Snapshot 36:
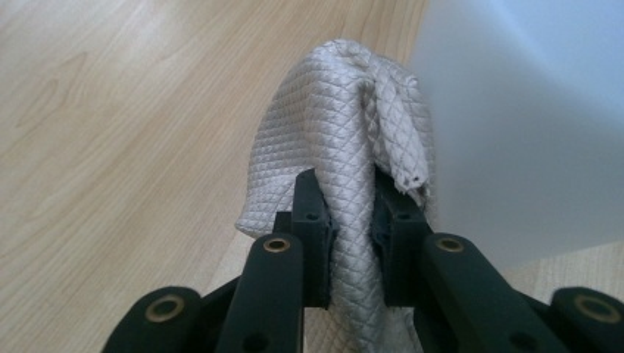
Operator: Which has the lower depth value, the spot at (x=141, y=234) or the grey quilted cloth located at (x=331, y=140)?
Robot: the grey quilted cloth located at (x=331, y=140)
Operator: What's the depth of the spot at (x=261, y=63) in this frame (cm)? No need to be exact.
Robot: about 20 centimetres
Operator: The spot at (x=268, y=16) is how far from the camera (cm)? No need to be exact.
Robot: about 22 centimetres
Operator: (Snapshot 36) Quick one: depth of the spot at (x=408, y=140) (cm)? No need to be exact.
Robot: about 8 centimetres
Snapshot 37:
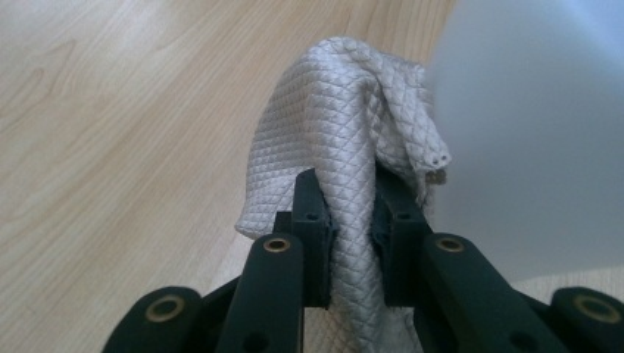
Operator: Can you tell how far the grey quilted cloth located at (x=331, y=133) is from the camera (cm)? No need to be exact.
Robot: about 8 centimetres
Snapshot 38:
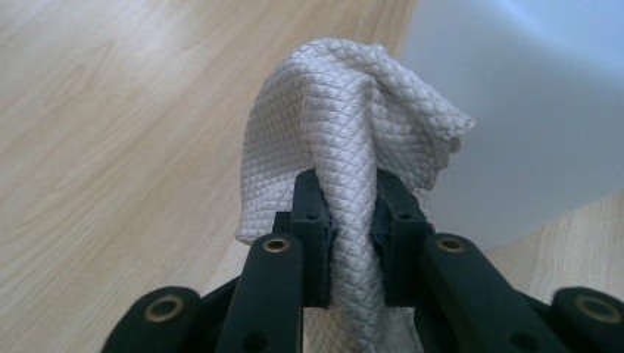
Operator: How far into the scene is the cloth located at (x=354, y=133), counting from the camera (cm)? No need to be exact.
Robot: about 8 centimetres
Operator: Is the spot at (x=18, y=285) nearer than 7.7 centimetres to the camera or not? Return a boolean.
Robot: false
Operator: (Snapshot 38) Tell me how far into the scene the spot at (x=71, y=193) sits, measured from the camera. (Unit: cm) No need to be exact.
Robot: about 17 centimetres
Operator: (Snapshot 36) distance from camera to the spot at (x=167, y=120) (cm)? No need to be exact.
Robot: about 19 centimetres
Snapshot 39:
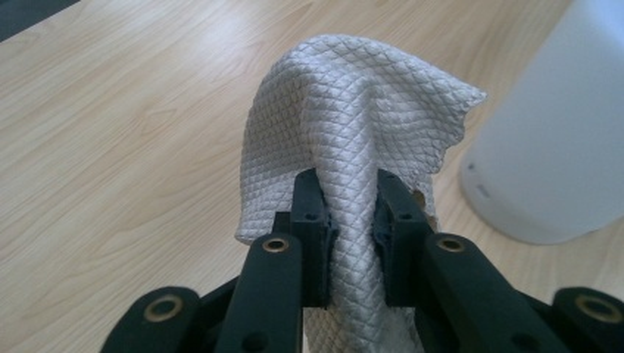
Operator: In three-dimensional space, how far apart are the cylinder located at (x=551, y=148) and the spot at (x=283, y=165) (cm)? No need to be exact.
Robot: about 13 centimetres
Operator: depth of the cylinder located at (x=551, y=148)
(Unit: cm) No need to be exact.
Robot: about 15 centimetres
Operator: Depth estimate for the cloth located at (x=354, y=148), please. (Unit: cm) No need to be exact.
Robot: about 9 centimetres
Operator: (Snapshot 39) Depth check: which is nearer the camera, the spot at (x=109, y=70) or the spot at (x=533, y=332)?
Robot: the spot at (x=533, y=332)
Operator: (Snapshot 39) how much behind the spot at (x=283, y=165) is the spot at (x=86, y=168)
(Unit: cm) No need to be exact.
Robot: about 11 centimetres
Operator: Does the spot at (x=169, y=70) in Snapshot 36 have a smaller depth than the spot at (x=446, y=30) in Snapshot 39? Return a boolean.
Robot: true
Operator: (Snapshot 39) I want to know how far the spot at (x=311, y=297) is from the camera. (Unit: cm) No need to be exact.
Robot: about 8 centimetres
